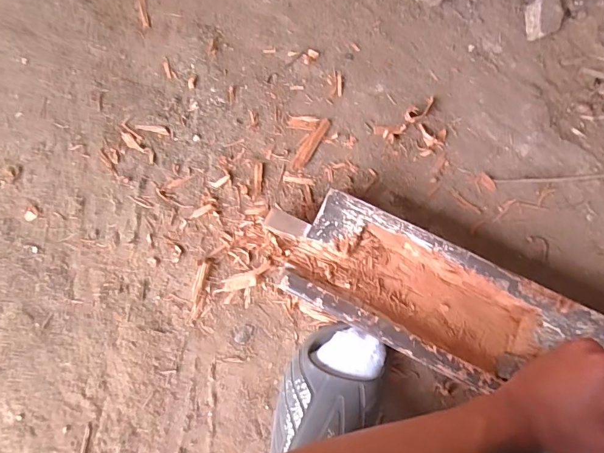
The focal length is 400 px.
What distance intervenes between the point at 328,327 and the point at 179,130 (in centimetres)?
33.4

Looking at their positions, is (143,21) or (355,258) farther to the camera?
(143,21)

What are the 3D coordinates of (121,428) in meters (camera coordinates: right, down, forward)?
(-0.229, 0.257, 0.528)

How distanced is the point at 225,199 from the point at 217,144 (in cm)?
7.7

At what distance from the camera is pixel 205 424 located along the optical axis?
523 mm

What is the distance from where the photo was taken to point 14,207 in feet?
1.87

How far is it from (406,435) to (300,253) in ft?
0.77

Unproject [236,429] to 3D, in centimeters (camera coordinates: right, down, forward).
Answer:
(-8.2, 25.8, 52.0)

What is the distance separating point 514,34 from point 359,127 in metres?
0.25

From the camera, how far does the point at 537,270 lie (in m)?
0.49

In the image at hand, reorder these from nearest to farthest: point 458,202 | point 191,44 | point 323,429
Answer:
point 323,429 → point 458,202 → point 191,44

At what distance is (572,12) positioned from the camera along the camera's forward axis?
1.675 feet

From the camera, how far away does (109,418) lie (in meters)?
0.54

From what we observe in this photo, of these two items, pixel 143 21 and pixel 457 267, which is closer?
pixel 457 267

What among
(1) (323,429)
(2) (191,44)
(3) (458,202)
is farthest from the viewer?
(2) (191,44)

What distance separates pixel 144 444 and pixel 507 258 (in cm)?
51.8

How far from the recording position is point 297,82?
0.54 m

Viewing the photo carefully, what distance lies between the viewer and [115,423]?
0.53 metres

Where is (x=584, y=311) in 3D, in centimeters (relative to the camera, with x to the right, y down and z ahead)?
(31.1, 9.3, 42.1)

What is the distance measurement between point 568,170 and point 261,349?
460mm

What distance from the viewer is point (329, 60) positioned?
21.00 inches

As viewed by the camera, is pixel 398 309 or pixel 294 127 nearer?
pixel 398 309

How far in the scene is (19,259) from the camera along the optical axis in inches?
21.96
